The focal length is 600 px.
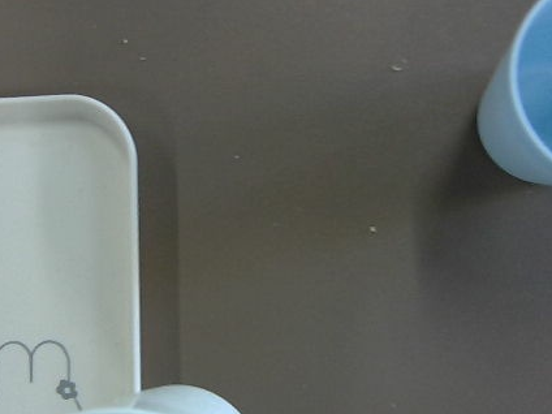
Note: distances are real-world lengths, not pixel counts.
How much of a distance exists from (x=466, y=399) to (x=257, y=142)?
0.152m

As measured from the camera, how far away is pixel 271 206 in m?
0.290

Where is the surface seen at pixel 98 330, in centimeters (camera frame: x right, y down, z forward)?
(-8.7, 6.1, 29.0)

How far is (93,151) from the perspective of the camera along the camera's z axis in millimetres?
294

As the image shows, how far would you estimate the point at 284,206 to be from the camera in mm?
290

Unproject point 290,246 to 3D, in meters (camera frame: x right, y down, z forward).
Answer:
(0.007, 0.019, 0.289)

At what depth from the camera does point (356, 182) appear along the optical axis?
0.289m

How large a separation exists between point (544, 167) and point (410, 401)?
0.397ft

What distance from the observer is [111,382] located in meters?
0.288

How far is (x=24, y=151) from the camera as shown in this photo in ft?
0.975

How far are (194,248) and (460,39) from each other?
15.9 centimetres

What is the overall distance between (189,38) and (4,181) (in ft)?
0.391

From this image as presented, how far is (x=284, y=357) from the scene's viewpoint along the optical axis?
0.286m

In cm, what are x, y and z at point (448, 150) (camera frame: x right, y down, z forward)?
(7.9, -2.6, 28.7)

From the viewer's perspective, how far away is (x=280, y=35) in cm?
29.5

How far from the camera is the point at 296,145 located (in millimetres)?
291

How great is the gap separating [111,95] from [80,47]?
1.21 inches

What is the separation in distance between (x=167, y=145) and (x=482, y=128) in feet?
0.481
